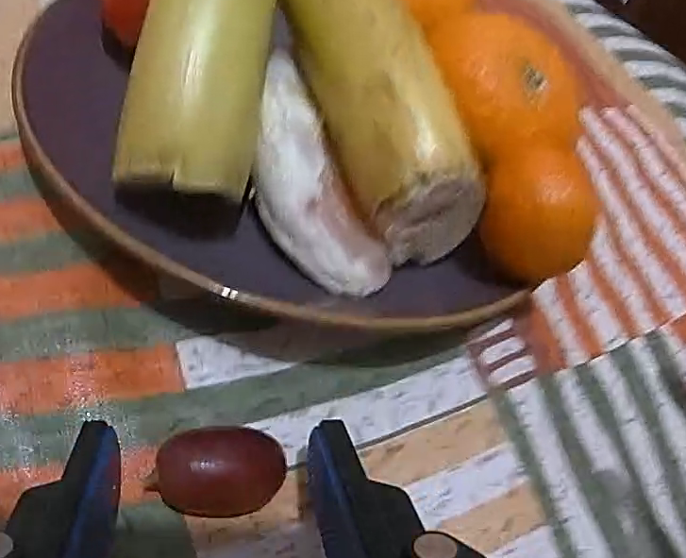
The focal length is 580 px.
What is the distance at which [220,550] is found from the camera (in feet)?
0.370

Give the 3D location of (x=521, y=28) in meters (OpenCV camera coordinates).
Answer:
(0.063, -0.082, 0.177)

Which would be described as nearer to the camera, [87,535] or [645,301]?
[87,535]

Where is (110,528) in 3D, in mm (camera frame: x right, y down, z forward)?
(-41, 46, 93)

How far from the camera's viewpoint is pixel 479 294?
0.511 feet

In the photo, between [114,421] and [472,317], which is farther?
[472,317]

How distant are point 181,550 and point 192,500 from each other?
0.013m

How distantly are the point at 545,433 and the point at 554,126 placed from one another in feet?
0.300

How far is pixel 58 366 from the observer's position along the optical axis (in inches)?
4.76

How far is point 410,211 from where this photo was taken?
14.4 centimetres

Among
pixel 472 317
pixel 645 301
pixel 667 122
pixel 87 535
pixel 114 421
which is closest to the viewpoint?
pixel 87 535

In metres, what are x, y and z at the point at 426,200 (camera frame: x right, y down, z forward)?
(0.021, -0.019, 0.142)

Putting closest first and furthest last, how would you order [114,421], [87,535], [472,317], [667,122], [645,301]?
1. [87,535]
2. [114,421]
3. [472,317]
4. [645,301]
5. [667,122]

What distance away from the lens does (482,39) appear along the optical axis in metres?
0.169

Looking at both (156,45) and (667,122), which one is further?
(667,122)

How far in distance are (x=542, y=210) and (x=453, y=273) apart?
0.107 feet

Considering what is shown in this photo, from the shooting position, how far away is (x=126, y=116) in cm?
12.6

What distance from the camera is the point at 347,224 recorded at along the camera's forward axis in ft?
0.476

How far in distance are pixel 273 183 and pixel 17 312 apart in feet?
0.234

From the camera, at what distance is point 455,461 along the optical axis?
143mm

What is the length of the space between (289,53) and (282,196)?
55mm

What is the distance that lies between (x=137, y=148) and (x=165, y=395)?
5.7 cm

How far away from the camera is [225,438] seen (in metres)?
0.114
